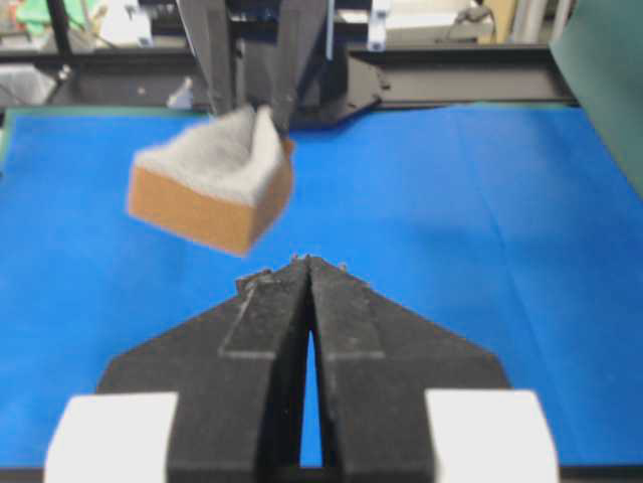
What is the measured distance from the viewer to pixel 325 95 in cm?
75.8

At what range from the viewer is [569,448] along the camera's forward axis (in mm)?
421

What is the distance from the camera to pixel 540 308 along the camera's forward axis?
520mm

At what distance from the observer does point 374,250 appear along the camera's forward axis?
58.1cm

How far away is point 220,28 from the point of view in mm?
316

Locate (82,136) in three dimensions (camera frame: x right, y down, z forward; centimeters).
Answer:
(-27.0, -13.2, 75.2)

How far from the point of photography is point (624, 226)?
59.7 centimetres

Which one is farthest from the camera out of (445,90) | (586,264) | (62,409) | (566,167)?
(445,90)

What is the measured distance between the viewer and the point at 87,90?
0.855 meters

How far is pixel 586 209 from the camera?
619 millimetres

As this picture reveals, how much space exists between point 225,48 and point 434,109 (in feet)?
1.651

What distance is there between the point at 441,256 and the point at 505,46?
0.449 metres

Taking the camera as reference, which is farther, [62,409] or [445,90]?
[445,90]

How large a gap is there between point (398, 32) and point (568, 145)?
48.0 centimetres

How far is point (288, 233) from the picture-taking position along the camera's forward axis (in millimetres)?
601

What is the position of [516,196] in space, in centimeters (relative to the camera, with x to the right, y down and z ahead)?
(19.5, -5.3, 63.8)

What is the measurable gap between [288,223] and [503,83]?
0.397 metres

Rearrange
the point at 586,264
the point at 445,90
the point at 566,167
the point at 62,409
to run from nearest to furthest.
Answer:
the point at 62,409, the point at 586,264, the point at 566,167, the point at 445,90

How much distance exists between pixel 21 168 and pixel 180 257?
25.1cm

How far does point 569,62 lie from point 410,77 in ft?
0.639

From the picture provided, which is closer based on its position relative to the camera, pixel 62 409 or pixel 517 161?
pixel 62 409

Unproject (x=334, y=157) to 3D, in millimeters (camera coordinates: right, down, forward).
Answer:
(18, -100, 702)

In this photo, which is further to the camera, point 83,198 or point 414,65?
point 414,65
